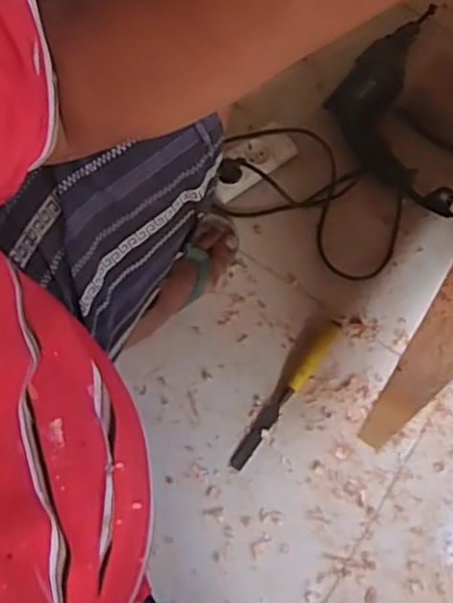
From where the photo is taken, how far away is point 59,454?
0.401 meters

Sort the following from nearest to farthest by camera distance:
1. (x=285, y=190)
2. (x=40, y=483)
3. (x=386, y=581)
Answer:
(x=40, y=483)
(x=386, y=581)
(x=285, y=190)

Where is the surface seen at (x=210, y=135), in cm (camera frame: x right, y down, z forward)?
(-1.2, -12.6, 48.9)

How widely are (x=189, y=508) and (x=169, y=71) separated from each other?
69.0 centimetres

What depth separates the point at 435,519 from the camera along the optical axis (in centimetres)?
88.0

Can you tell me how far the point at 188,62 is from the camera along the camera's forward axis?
0.320m

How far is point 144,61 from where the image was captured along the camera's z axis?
1.075 ft

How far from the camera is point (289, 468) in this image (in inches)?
35.24

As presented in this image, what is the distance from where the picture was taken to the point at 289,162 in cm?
96.6

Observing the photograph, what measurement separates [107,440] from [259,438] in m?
0.472

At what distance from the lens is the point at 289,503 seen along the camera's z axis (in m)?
0.888

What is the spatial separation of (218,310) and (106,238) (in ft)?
1.437

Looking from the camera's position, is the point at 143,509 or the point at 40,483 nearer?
the point at 40,483

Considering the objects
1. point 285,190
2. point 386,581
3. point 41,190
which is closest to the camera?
point 41,190

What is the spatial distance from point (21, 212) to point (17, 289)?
11.1 cm

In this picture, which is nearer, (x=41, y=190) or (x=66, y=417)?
(x=66, y=417)

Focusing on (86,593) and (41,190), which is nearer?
(86,593)

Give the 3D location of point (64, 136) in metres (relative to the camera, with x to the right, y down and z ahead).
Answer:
(-0.092, -0.094, 0.370)

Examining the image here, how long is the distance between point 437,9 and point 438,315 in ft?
2.702

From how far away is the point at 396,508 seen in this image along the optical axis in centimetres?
89.4

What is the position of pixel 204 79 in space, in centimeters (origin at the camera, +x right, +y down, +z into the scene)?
(-1.1, -11.2, 32.4)

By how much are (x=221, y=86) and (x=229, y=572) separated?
715 millimetres

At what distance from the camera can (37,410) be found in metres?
0.397
